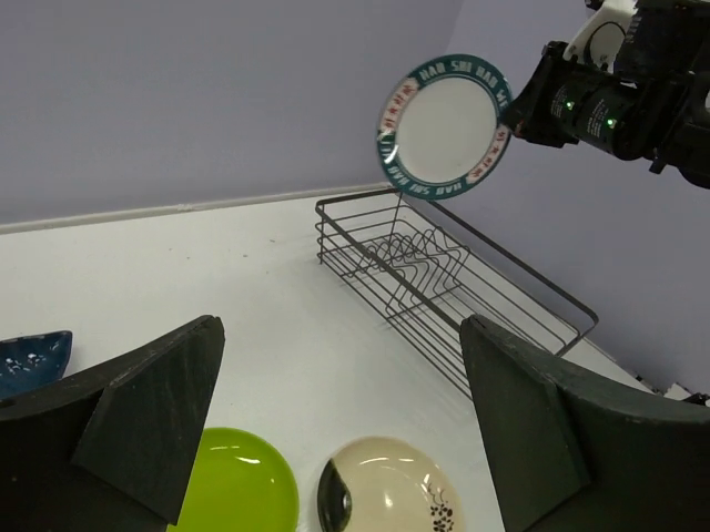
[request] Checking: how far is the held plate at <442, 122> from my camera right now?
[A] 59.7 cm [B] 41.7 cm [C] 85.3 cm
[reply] A
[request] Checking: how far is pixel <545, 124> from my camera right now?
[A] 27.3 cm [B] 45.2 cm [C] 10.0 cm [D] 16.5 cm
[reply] B
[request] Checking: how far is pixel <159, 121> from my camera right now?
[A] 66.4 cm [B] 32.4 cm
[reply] A
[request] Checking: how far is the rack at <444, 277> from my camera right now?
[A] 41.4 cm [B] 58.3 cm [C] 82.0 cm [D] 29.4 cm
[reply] C
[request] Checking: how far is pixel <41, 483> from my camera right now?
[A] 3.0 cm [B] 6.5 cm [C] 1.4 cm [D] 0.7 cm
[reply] B
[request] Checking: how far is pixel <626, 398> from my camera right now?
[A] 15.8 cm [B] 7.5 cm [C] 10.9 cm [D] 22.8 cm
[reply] B
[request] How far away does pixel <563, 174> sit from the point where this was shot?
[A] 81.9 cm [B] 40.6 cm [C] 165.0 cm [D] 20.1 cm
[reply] A
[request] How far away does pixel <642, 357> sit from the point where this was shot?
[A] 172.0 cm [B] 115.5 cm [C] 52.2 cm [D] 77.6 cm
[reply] D
